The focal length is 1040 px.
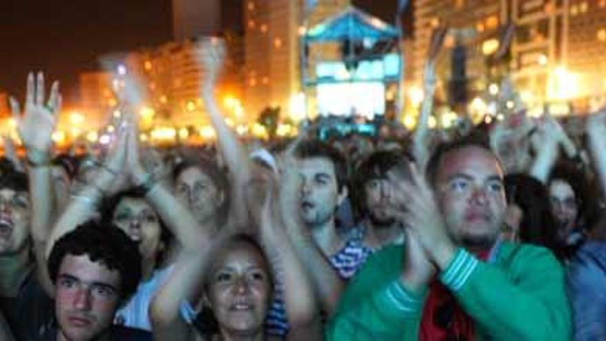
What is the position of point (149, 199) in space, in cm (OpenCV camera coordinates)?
(-68, 13, 462)

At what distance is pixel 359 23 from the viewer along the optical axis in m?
51.8

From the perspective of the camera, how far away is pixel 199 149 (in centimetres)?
1054

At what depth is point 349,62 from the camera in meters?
52.3

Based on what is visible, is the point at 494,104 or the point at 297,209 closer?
the point at 297,209

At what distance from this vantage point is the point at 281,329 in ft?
13.3

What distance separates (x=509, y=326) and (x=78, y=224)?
6.60 feet

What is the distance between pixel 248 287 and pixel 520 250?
995 millimetres

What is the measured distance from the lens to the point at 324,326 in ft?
12.1

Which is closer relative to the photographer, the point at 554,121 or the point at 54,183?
the point at 54,183

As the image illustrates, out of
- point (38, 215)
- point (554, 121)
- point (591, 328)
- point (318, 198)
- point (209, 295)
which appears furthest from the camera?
point (554, 121)

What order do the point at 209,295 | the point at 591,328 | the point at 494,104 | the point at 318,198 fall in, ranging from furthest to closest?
the point at 494,104
the point at 318,198
the point at 209,295
the point at 591,328

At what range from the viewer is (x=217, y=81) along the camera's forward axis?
19.2 ft

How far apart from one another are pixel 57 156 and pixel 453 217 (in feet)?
15.7

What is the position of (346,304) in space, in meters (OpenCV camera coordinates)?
(0.14, 0.43, 3.36)

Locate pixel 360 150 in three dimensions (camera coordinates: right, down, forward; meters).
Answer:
(0.57, -0.20, 10.25)

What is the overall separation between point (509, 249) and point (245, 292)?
0.96 meters

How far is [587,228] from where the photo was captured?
5.69 metres

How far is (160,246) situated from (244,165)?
582mm

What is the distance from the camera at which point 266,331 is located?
391cm

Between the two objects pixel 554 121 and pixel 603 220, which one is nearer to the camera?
pixel 603 220

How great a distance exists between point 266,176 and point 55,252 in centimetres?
137

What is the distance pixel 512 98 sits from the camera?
33.7 ft
